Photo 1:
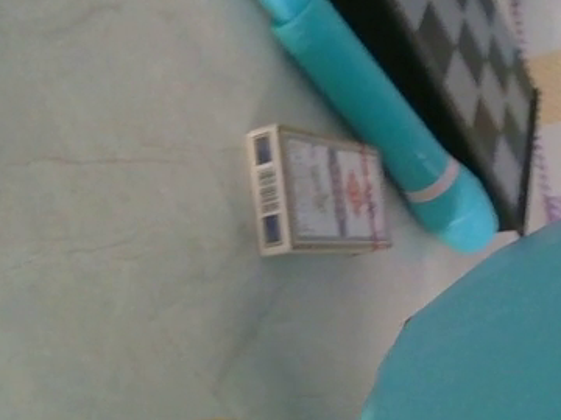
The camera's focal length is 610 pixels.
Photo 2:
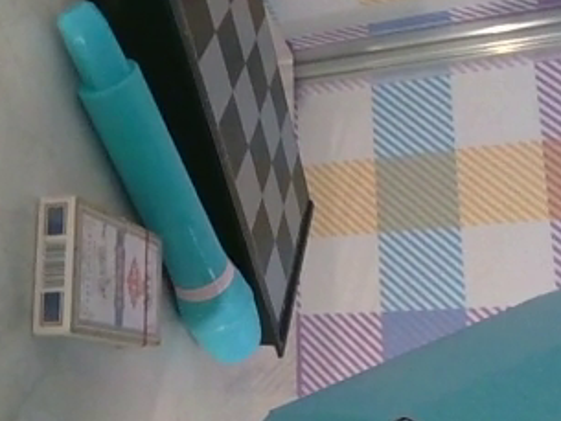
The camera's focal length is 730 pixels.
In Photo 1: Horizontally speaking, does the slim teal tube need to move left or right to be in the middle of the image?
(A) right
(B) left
B
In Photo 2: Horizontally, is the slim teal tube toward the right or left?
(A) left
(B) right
A
